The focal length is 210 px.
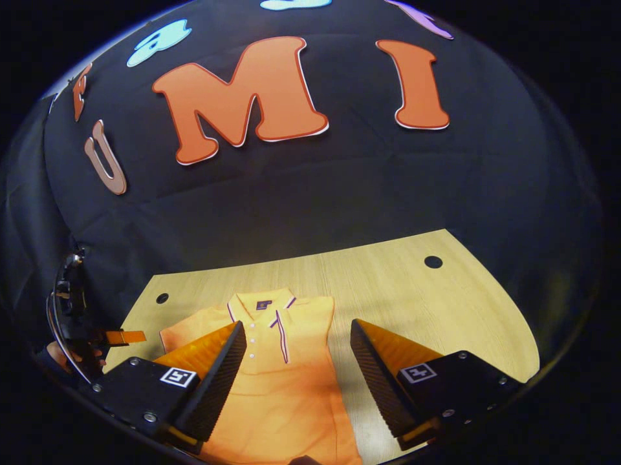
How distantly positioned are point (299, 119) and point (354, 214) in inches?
11.68

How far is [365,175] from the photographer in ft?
1.49

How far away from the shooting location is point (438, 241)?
0.56m

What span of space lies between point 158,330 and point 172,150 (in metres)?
0.52

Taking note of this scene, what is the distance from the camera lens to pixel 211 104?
0.30m

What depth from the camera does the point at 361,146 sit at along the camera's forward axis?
40.4cm

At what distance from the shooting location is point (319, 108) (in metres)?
0.34

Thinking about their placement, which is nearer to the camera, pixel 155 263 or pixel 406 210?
pixel 406 210

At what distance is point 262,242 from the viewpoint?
1.877 feet

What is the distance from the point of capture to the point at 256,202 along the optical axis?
483mm

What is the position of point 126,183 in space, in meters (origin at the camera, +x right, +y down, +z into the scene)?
(-0.506, -0.165, 0.393)

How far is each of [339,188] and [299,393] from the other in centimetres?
48.4

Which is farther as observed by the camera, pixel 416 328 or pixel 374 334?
pixel 416 328

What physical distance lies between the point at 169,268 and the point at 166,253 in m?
0.09

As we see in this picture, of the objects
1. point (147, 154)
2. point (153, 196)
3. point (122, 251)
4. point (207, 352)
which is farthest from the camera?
point (122, 251)

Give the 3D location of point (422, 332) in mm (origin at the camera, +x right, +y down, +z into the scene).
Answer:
(222, 214, 317)

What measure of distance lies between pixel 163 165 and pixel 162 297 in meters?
0.46

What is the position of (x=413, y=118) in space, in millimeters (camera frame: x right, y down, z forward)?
(233, -285, 352)

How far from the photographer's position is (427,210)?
20.98 inches

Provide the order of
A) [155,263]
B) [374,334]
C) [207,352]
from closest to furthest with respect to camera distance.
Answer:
[207,352]
[374,334]
[155,263]

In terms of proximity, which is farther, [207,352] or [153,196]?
[153,196]

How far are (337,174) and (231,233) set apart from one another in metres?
0.33

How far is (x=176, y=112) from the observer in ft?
0.98
